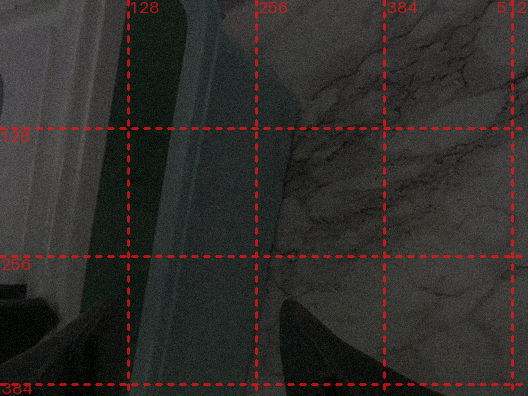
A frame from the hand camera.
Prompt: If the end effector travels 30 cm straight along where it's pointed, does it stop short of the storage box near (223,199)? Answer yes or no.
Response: No.

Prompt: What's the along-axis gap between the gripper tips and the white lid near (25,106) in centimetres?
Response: 13.1 cm.

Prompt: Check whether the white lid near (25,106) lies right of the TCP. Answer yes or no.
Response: No.

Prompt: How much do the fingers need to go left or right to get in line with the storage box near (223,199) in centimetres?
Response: Right: 0.8 cm.

